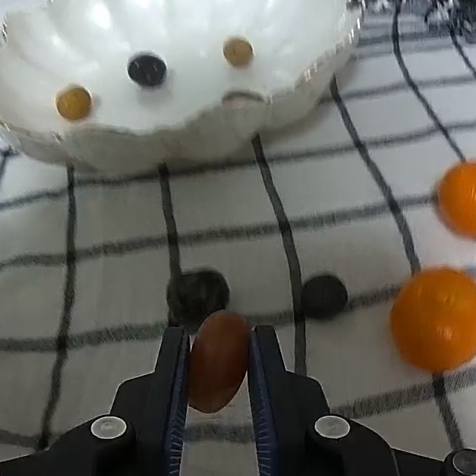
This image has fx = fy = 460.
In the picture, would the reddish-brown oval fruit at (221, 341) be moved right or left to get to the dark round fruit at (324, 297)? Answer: right
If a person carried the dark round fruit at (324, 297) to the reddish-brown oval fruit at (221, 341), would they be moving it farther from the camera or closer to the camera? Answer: closer
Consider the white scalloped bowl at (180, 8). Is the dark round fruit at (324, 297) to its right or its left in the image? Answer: right
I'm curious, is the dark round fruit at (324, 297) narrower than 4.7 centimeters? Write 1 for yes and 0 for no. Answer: 1
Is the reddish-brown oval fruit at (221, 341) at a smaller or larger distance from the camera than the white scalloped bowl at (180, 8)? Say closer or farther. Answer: closer
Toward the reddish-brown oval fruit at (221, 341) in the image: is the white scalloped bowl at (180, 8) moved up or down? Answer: down
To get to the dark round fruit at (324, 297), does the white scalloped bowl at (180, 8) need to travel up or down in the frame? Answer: down
